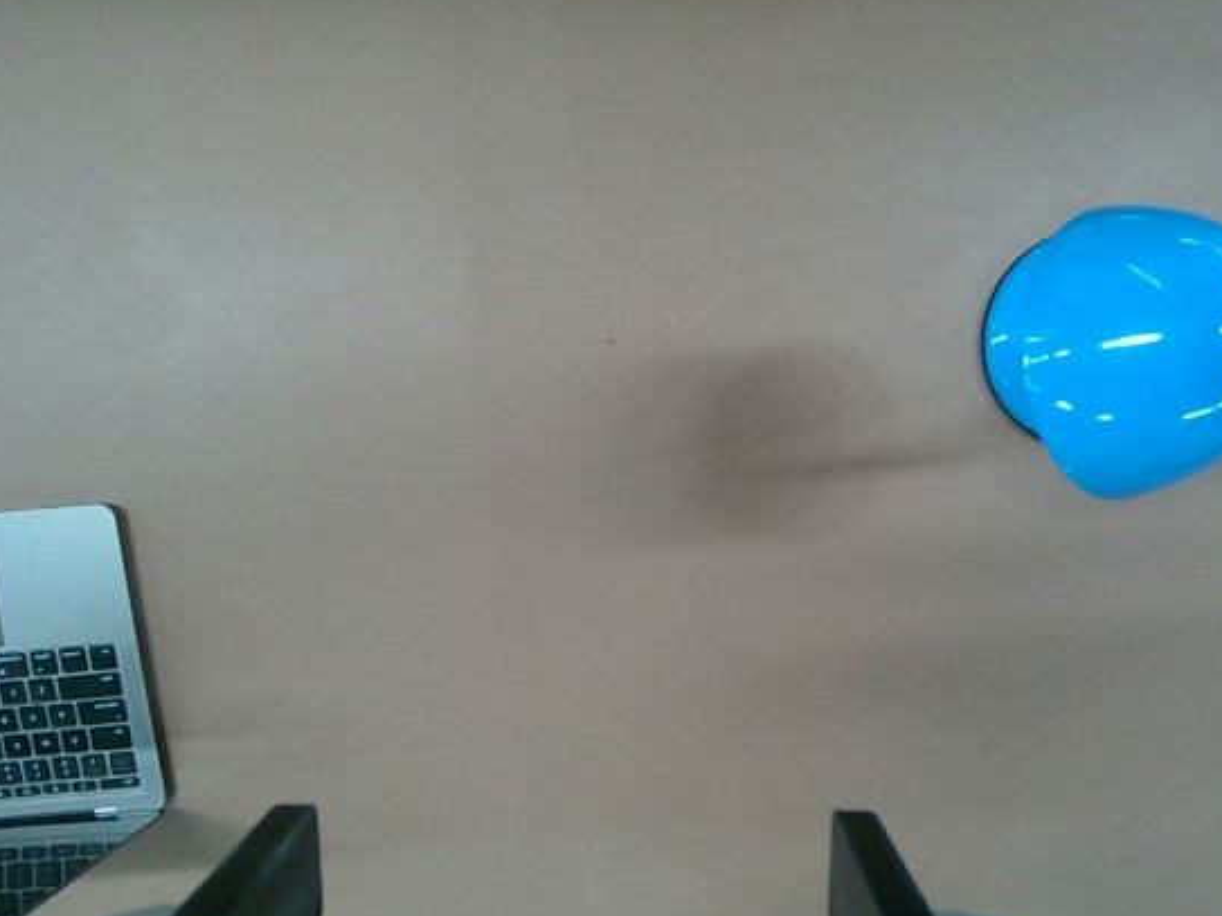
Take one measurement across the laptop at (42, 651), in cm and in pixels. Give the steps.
Actual span ≈ 23.7 cm
Opposite edges: (42, 509), (42, 901)
Span in the image = 901 - 509 = 392 px
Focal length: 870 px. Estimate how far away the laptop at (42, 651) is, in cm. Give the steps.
Distance from the camera = focal length · actual span / span in the image = 870 · 23.7 / 392 = 52.6 cm
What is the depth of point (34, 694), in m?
0.572
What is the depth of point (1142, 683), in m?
0.606
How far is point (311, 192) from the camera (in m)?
0.542
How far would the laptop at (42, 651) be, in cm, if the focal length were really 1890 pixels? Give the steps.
Distance from the camera = focal length · actual span / span in the image = 1890 · 23.7 / 392 = 114.3 cm
